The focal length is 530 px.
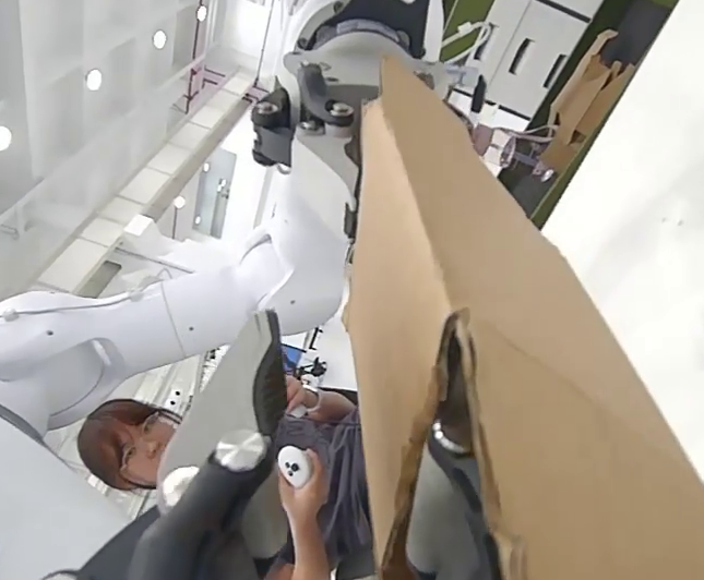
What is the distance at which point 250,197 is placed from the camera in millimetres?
6695

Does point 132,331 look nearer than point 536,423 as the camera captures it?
No

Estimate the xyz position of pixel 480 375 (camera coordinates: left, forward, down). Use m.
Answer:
(-0.018, 0.072, 0.012)

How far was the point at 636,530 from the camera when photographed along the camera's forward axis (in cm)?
7.0

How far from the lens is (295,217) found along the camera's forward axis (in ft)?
1.459

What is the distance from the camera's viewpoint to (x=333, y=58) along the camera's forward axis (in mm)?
222

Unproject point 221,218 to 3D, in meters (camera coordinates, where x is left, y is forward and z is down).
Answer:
(1.732, 6.696, -0.916)

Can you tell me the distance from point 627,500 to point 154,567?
0.221ft

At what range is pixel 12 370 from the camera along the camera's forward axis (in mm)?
487

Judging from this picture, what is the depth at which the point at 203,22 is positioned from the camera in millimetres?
7162

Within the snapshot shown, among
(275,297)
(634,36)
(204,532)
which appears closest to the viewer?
(204,532)

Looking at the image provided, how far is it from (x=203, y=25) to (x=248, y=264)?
7.824 meters

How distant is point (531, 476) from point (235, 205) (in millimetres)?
6908

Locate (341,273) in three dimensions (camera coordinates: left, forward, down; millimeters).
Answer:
(15, 494, -16)

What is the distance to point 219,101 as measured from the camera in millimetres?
7162

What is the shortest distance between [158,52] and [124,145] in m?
1.319

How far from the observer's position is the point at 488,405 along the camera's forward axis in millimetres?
71

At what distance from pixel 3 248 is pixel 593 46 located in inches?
223.58

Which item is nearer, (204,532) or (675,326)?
(204,532)

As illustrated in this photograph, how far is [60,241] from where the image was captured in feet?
18.918

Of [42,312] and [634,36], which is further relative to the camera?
[634,36]

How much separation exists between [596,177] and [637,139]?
0.218ft

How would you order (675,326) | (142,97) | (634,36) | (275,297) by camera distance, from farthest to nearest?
(142,97), (634,36), (275,297), (675,326)
